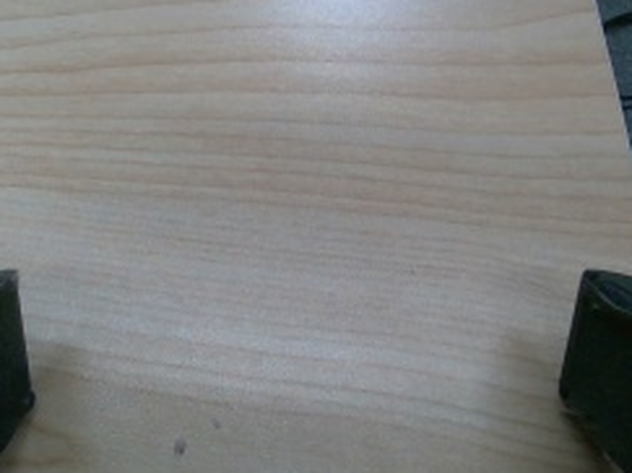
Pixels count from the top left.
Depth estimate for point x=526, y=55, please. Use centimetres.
about 13.9 cm
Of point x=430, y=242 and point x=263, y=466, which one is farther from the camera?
point x=430, y=242
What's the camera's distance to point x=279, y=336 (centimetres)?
about 10.0 cm
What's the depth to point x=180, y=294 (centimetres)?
about 10.2 cm
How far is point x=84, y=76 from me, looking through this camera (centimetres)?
about 12.6 cm
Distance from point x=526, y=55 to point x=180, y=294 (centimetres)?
about 9.7 cm
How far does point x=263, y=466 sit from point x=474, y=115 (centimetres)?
about 8.6 cm
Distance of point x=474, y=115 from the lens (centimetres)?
about 12.9 cm
